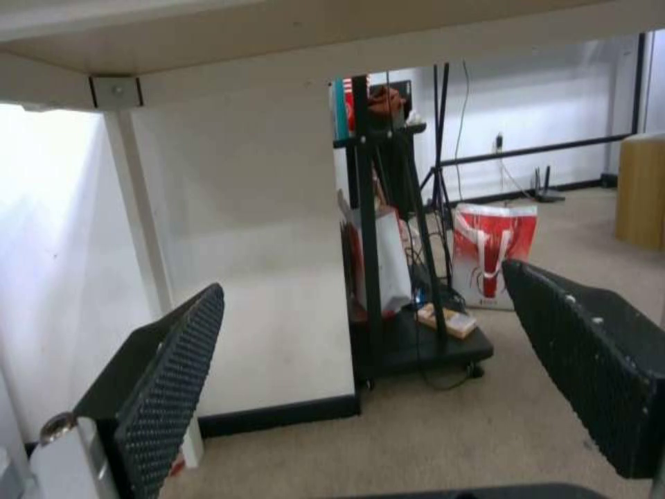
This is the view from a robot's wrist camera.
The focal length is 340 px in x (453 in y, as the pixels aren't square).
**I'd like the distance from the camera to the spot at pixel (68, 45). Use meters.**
Somewhere near 0.433 m.

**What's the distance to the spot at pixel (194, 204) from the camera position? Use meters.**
It's 0.833 m away.

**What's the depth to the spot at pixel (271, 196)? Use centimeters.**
I'd say 83.7 cm.

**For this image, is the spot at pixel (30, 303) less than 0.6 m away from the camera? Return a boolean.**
false

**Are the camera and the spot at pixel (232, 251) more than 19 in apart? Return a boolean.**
true

